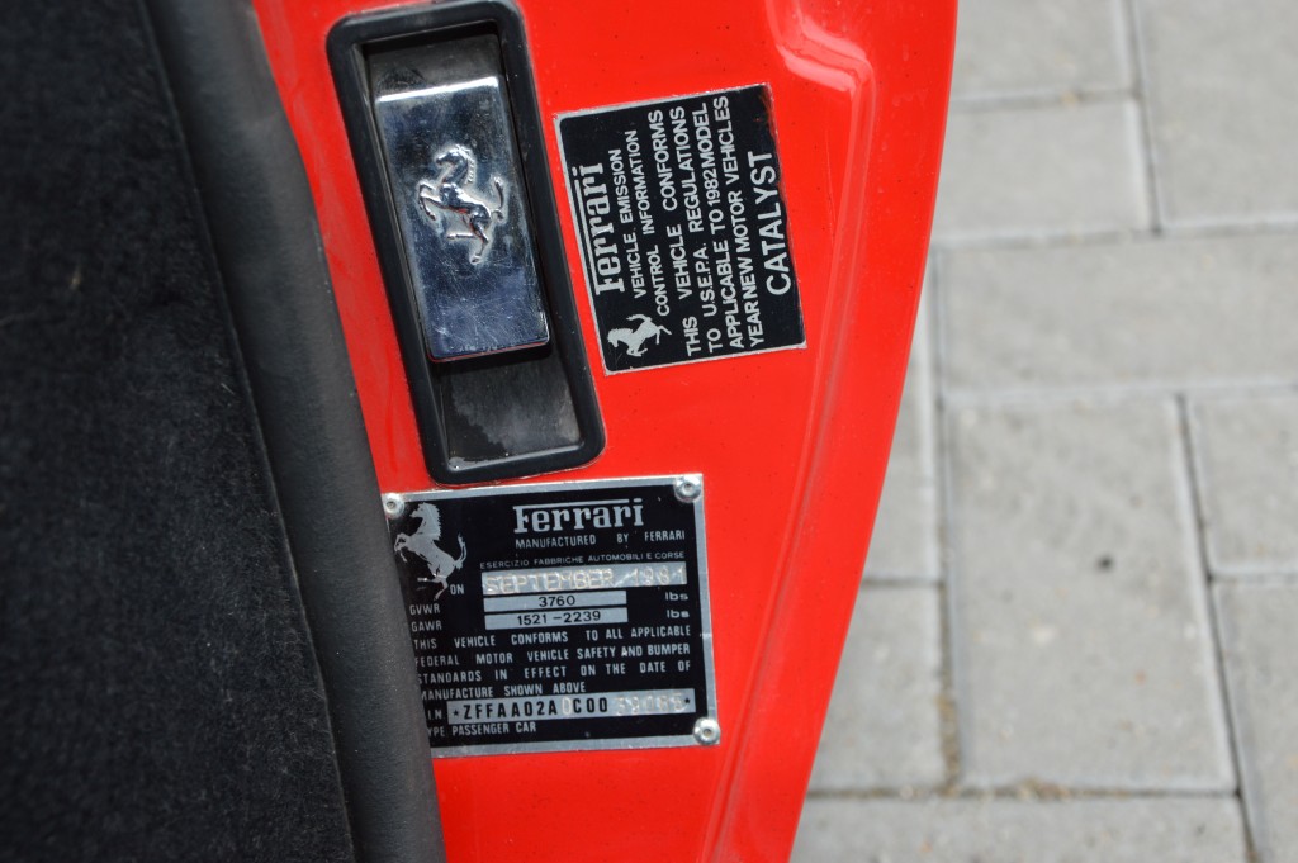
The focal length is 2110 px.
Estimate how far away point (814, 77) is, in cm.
57.0
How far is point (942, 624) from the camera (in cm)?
104.4
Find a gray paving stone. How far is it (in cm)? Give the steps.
Position in the image: (1080, 603)
Opposite edges: (1048, 409), (1112, 787)
Span in the image = sqrt((1112 - 1048)^2 + (787 - 409)^2) = 383 px
True span ≈ 18.7 cm
Depth = focal length * true span / span in the image = 2110 * 18.7 / 383 = 103.0 cm
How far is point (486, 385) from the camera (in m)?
0.599
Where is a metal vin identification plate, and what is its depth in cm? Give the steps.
Position in the image: (558, 615)
Opposite edges: (402, 584), (709, 644)
Span in the image = sqrt((709 - 402)^2 + (644 - 584)^2) = 313 px
True span ≈ 9.1 cm
Depth = focal length * true span / span in the image = 2110 * 9.1 / 313 = 61.3 cm
